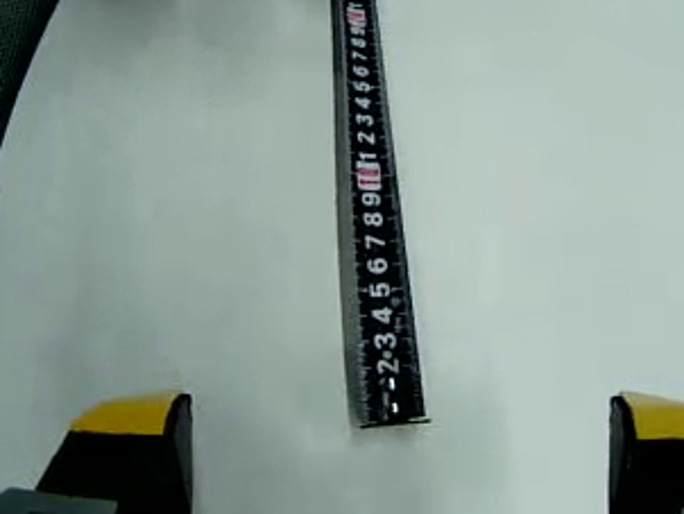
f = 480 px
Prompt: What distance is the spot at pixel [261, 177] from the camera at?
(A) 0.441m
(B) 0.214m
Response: B

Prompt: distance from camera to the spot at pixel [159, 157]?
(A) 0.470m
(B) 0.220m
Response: B

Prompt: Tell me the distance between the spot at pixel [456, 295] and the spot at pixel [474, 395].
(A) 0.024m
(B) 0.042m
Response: B

